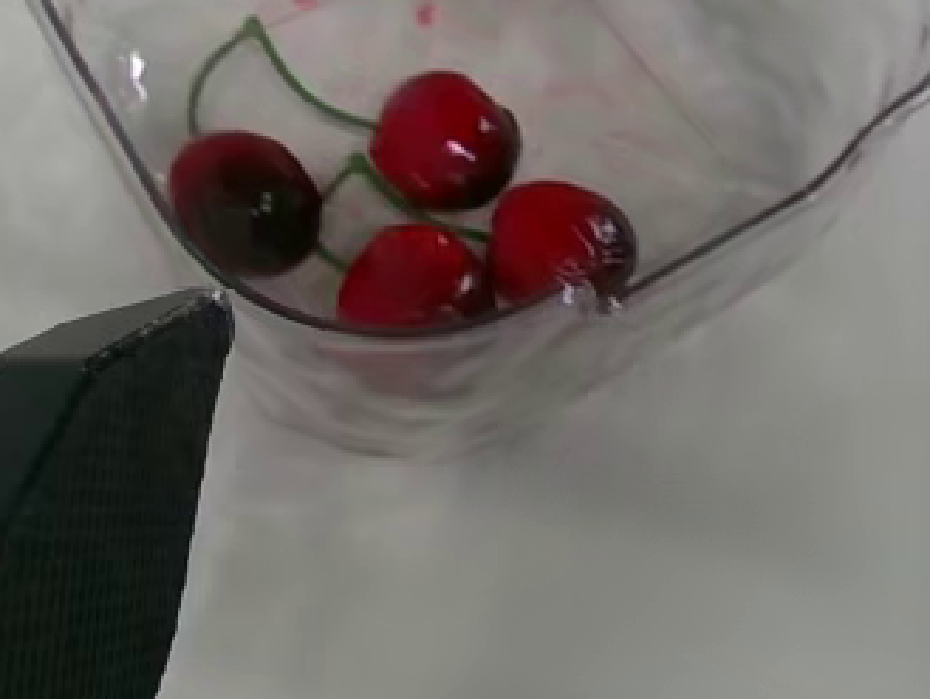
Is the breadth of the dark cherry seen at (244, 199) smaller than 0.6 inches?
no
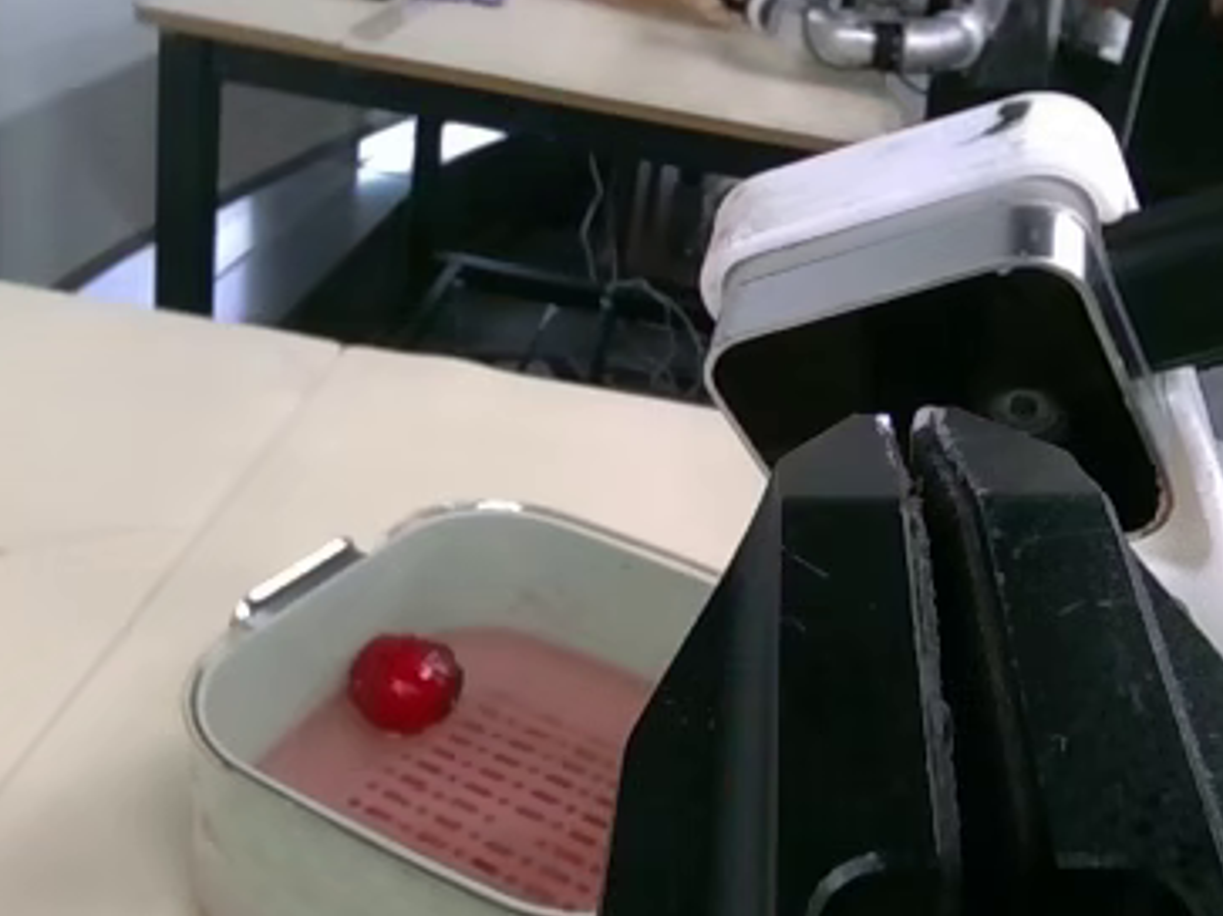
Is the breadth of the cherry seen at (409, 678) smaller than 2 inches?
yes
